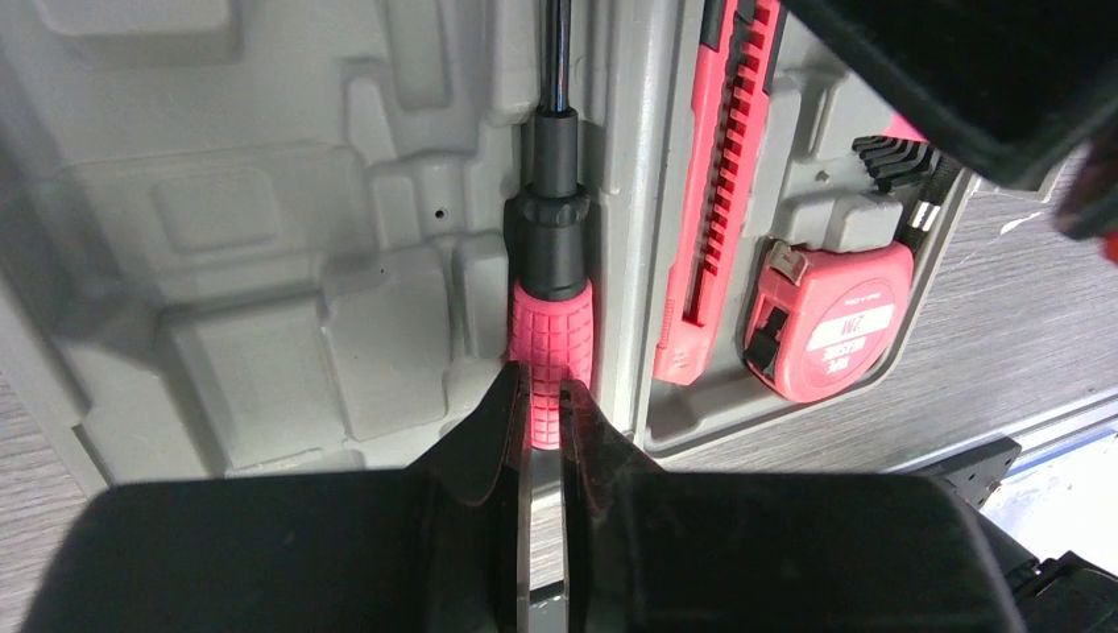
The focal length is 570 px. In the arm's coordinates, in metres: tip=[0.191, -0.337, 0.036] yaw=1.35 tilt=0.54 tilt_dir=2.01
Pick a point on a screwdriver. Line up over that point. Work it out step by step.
Screwdriver: pixel (553, 293)
Spot straight below the gripper: (529, 363)
Offset right in the picture ≈ 0.002 m
Offset up in the picture ≈ 0.028 m
Picture right, in the arm's axes = (cos(yaw), sin(yaw)) = (cos(1.35), sin(1.35)) = (0.219, 0.976)
Picture up, in the arm's axes = (-sin(yaw), cos(yaw)) = (-0.976, 0.219)
Move = offset right * picture right + offset up * picture up = 0.002 * (0.219, 0.976) + 0.028 * (-0.976, 0.219) = (-0.027, 0.008) m
Goal = tip + move = (0.191, -0.337) + (-0.027, 0.008) = (0.164, -0.329) m
Length of the move = sqrt((-0.027)^2 + 0.008^2) = 0.028 m
Lined up already (within 0.02 m)? 0.028 >= 0.02, so no
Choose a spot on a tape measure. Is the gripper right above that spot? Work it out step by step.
Tape measure: pixel (832, 297)
Spot straight below the gripper: (529, 363)
Offset right in the picture ≈ 0.097 m
Offset up in the picture ≈ 0.005 m
Picture right, in the arm's axes = (cos(yaw), sin(yaw)) = (cos(1.35), sin(1.35)) = (0.219, 0.976)
Picture up, in the arm's axes = (-sin(yaw), cos(yaw)) = (-0.976, 0.219)
Move = offset right * picture right + offset up * picture up = 0.097 * (0.219, 0.976) + 0.005 * (-0.976, 0.219) = (0.016, 0.096) m
Goal = tip + move = (0.191, -0.337) + (0.016, 0.096) = (0.207, -0.241) m
Length of the move = sqrt(0.016^2 + 0.096^2) = 0.097 m
Lined up (within 0.02 m)? 0.097 >= 0.02, so no
